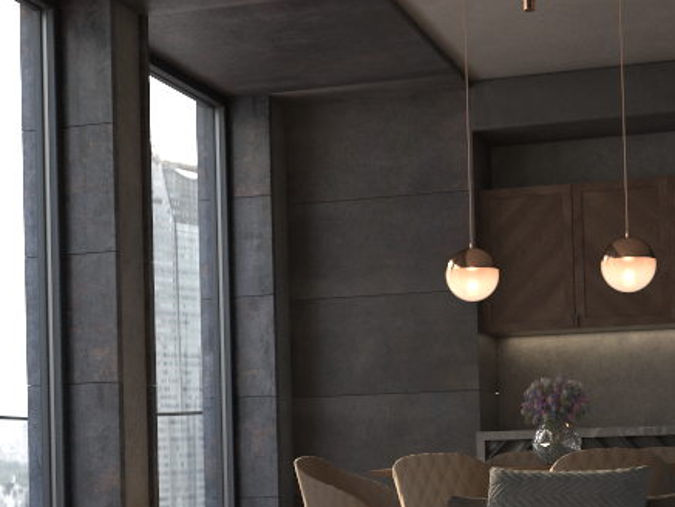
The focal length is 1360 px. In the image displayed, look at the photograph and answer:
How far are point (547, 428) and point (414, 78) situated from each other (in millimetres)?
2895

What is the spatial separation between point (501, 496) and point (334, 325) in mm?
4212

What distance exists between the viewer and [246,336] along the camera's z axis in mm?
8217

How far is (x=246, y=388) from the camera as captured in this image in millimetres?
8176

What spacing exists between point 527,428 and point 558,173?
1.60m

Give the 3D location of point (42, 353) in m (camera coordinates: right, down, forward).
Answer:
(-1.34, 0.46, 6.30)

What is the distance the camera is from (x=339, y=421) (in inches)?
327

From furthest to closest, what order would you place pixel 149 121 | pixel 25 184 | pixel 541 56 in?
pixel 541 56 → pixel 149 121 → pixel 25 184

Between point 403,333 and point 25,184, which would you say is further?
point 403,333

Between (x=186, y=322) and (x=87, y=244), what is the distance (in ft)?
4.50

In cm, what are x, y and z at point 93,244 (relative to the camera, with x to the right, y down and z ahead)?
(-112, -3, 645)

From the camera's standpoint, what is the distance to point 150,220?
6770 millimetres

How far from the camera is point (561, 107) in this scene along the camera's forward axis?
8.10m

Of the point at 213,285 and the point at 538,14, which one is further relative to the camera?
the point at 213,285

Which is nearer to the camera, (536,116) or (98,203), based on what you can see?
(98,203)

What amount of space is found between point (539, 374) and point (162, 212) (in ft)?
8.36

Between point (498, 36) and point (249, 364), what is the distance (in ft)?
7.88

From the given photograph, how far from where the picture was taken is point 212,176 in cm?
824

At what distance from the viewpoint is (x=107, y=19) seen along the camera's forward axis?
6573 mm

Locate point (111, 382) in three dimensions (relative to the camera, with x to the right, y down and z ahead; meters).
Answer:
(-1.03, 0.60, 6.33)

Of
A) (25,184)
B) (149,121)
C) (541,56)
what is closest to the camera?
(25,184)

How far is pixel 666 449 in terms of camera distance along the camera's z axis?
6490mm

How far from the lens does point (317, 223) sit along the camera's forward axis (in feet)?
28.0
